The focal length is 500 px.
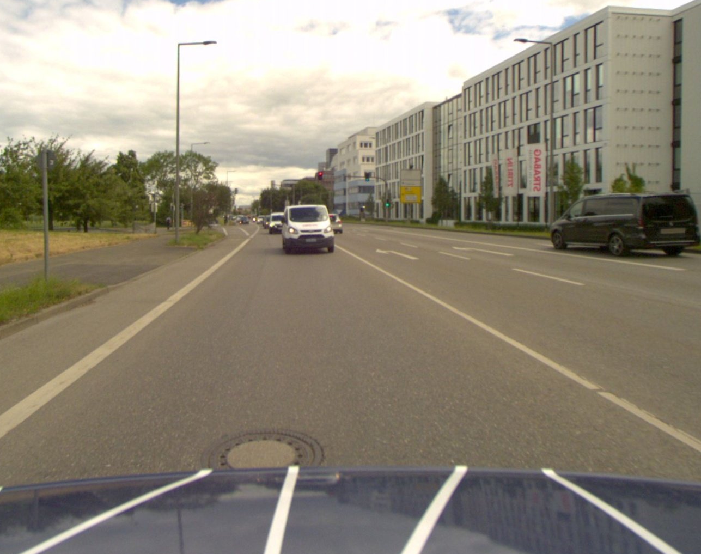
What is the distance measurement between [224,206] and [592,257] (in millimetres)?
21718

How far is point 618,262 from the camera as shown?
49.8 ft

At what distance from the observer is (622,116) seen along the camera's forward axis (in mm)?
42469

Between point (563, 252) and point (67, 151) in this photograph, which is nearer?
point (563, 252)

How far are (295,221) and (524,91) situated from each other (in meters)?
41.6

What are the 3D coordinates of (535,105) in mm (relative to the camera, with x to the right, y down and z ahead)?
(18266, -17486, 51125)

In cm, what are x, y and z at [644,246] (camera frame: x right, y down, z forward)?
(808, -95, 1500)

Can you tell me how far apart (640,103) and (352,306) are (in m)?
43.9

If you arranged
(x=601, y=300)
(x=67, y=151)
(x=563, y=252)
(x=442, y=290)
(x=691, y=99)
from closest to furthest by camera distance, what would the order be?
1. (x=601, y=300)
2. (x=442, y=290)
3. (x=563, y=252)
4. (x=67, y=151)
5. (x=691, y=99)

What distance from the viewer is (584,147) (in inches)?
1781

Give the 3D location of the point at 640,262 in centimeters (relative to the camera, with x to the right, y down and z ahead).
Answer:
(795, -50, 1501)

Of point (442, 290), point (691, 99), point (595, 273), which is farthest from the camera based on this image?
point (691, 99)

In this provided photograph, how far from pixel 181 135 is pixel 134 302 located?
1628cm

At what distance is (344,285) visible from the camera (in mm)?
11636

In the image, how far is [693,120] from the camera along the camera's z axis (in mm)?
42249

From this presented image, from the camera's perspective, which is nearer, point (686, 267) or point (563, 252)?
point (686, 267)

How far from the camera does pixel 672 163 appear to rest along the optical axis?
44272mm

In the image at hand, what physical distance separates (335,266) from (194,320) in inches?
319

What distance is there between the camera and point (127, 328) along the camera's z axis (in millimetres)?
7467

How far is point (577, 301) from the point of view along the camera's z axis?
936 centimetres

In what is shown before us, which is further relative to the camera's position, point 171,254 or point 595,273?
point 171,254

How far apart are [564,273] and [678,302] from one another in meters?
4.03

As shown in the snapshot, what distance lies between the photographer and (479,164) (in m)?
62.2
